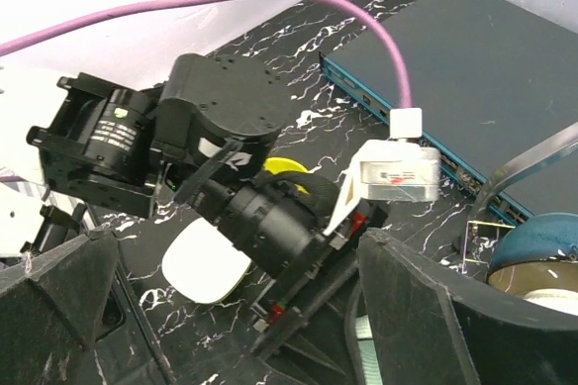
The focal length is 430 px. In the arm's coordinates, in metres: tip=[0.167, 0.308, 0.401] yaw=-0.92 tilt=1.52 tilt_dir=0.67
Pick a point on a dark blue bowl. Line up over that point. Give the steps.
Dark blue bowl: pixel (557, 252)
Going straight down, the gripper lands at: (291, 351)
Gap right in the image ≈ 0.213 m
Gap up in the image ≈ 0.087 m
Image right, in the arm's axes = (cos(yaw), sin(yaw)) = (cos(-0.92), sin(-0.92)) = (0.606, -0.796)
Image up, in the arm's axes = (-sin(yaw), cos(yaw)) = (0.796, 0.606)
Move = gap right * image right + gap up * image up = 0.213 * (0.606, -0.796) + 0.087 * (0.796, 0.606) = (0.198, -0.117) m
Target = tip + move = (0.167, 0.308) + (0.198, -0.117) = (0.365, 0.191) m
Length of the move = sqrt(0.198^2 + (-0.117)^2) = 0.230 m
Lined up already (within 0.02 m)? 0.230 >= 0.02, so no
